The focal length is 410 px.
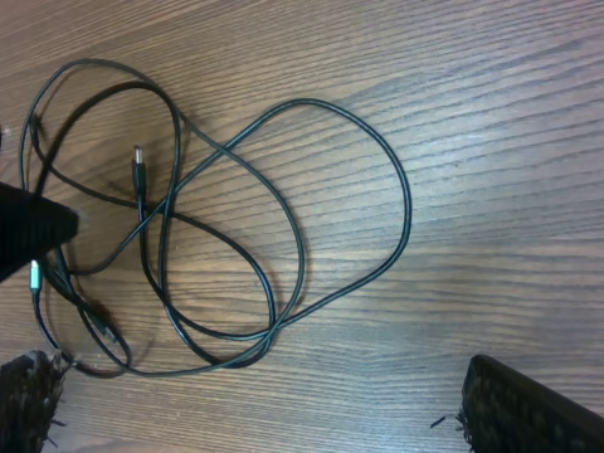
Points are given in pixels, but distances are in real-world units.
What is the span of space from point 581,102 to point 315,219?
182mm

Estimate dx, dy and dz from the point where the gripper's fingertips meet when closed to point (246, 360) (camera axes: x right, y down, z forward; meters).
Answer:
(-0.037, 0.075, 0.235)

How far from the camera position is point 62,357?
1.277 feet

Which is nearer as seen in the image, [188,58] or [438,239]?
[438,239]

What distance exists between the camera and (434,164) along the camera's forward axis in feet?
0.939

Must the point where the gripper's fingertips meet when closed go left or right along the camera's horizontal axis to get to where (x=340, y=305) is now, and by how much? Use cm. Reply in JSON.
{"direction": "right", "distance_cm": 3.6}

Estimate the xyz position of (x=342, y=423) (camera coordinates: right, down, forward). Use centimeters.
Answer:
(3.0, 14.7, 30.8)

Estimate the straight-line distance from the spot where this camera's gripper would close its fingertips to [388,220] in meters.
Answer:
0.216

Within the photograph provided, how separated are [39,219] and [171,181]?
0.441ft

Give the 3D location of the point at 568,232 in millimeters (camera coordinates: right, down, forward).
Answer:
(163, 3, 265)

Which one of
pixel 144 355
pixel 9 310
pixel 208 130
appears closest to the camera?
pixel 208 130

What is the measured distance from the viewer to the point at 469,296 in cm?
28.1

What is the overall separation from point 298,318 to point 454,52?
0.716 feet

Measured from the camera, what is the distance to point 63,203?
386mm

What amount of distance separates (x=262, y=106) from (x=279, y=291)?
147 millimetres

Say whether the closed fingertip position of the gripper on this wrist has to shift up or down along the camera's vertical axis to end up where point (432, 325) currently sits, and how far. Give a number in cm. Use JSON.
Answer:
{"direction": "down", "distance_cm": 3.3}

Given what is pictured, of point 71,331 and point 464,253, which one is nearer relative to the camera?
point 464,253

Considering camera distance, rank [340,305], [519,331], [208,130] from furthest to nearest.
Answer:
[208,130] > [340,305] > [519,331]

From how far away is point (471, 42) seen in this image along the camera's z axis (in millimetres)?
279

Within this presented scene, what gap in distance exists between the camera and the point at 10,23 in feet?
1.334

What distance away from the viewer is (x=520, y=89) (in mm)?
271

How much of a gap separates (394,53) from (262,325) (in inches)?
8.89

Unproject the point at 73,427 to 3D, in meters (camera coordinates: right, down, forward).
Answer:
(-0.228, 0.200, 0.387)

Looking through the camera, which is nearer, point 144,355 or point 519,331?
point 519,331

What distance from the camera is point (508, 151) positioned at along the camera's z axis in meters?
0.274

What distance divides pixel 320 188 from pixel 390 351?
0.421 feet

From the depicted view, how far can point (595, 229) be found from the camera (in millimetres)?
261
